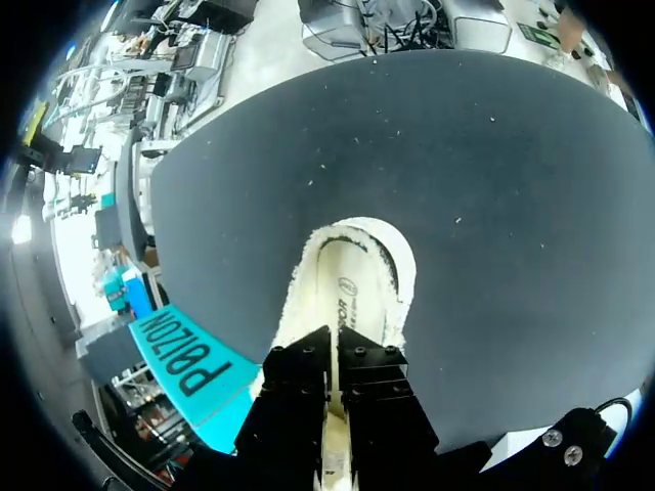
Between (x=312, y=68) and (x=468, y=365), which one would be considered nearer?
(x=468, y=365)

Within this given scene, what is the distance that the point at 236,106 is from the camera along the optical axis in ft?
0.641

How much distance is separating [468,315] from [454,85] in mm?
170

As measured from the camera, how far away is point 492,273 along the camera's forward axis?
0.401 feet

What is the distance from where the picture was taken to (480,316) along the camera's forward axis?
132mm

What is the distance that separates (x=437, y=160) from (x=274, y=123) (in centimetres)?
15.0

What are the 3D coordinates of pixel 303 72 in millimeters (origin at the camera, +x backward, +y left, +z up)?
(-851, 160, 957)

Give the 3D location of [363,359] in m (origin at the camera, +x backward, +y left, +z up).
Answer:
(-0.079, -0.012, -0.043)

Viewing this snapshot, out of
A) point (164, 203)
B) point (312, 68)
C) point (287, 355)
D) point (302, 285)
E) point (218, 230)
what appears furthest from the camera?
point (312, 68)

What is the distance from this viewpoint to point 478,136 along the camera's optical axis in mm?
105

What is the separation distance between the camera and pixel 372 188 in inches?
5.96

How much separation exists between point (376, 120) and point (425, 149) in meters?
0.042

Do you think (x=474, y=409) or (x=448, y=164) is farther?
(x=474, y=409)

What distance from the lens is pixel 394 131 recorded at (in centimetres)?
13.2

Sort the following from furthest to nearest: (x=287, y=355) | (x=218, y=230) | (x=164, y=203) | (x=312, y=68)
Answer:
1. (x=312, y=68)
2. (x=164, y=203)
3. (x=218, y=230)
4. (x=287, y=355)

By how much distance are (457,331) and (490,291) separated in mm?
43

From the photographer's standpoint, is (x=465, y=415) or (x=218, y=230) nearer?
(x=465, y=415)

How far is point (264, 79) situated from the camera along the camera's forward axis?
3.197 ft

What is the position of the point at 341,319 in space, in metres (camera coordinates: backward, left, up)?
(-0.146, -0.005, -0.047)

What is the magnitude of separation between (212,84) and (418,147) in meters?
1.848

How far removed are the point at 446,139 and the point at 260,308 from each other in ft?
0.847

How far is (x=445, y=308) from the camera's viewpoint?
145 mm

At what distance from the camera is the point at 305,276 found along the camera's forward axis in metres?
0.136
